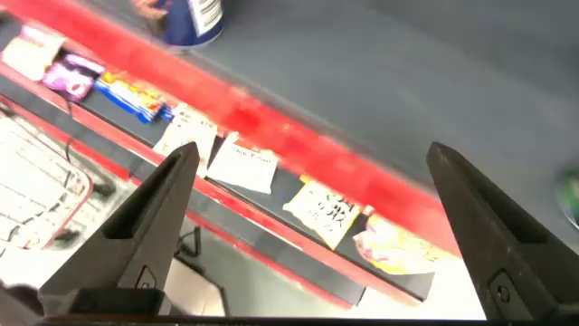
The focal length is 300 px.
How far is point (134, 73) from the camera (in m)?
0.26
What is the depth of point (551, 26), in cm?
29.4
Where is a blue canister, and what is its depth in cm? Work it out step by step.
Position in the image: (190, 26)
Edges: (159, 23), (223, 23)
Size in the image = 223 - 159 = 64 px
True size ≈ 4.8 cm
Depth = focal length * true size / size in the image = 300 * 4.8 / 64 = 22.5 cm
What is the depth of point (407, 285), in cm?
59.6
